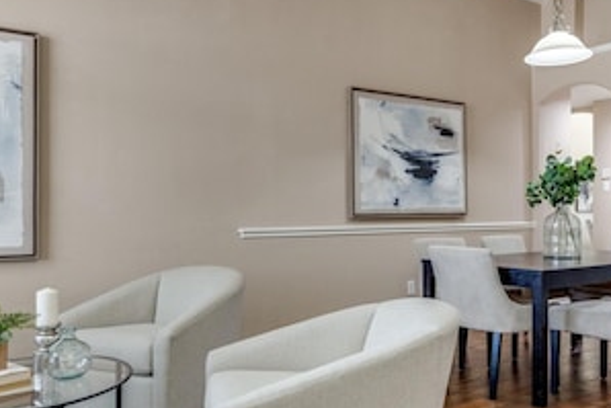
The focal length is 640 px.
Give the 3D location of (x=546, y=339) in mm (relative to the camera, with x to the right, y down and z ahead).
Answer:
(1224, 687, 3125)

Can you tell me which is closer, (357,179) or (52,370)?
(52,370)

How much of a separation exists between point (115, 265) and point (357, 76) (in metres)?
2.21

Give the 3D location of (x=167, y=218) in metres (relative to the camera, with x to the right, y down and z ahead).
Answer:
(-0.82, 0.09, 4.02)

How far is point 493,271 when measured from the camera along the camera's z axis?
10.6ft

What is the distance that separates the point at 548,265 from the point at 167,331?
1.94m

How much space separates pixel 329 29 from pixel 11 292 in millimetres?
2689

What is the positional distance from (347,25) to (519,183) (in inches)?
88.8

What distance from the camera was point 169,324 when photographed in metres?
2.95

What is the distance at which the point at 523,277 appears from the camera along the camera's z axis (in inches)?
124

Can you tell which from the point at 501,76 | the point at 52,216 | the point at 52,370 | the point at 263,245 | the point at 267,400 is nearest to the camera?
the point at 267,400

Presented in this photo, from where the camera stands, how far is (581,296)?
12.8 ft

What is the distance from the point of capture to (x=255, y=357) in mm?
2360

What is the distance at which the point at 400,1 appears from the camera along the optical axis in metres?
5.07

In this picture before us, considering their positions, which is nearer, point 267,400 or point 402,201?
point 267,400

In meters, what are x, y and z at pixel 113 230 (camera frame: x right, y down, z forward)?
(-1.08, 0.16, 3.85)

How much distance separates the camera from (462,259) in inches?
131

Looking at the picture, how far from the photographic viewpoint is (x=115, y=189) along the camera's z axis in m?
3.86

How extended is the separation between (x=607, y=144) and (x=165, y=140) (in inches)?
240

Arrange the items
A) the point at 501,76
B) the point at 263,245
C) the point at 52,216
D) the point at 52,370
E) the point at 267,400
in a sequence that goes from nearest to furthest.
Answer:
the point at 267,400, the point at 52,370, the point at 52,216, the point at 263,245, the point at 501,76

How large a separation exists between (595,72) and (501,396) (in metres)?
3.55

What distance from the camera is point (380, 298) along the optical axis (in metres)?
4.88

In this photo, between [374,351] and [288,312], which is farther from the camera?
[288,312]
